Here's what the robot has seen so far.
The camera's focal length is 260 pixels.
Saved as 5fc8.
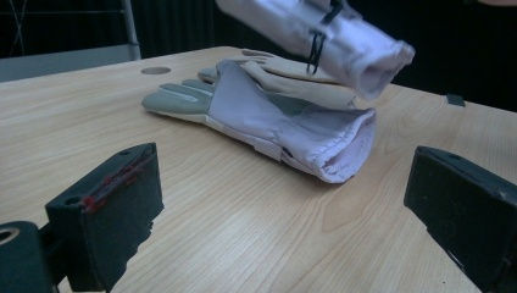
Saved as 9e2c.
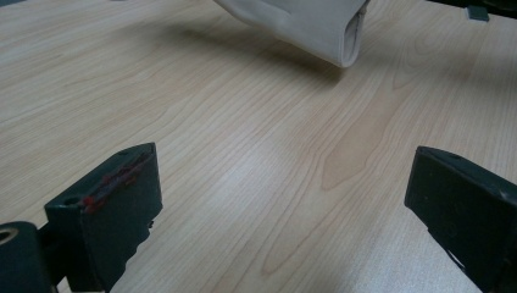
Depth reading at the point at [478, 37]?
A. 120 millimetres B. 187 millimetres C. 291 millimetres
C.
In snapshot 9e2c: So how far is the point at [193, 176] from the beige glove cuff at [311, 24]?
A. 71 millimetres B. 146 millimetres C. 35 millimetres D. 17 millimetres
B.
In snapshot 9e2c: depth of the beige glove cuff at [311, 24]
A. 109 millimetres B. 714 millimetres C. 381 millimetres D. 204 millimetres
D.
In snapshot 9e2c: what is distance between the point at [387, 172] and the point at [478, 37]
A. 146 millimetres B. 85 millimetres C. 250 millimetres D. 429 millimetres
C.
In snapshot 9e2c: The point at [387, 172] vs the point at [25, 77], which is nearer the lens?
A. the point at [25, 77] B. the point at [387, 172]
B.
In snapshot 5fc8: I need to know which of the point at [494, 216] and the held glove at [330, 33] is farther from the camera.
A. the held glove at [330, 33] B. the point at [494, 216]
A.
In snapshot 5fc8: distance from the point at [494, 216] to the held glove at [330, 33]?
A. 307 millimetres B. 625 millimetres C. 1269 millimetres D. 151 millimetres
D.
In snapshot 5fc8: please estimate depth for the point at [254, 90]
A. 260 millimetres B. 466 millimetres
A.
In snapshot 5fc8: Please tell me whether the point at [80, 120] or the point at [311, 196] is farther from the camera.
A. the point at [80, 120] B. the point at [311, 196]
A.
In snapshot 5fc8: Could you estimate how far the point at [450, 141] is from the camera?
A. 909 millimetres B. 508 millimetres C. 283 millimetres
C.
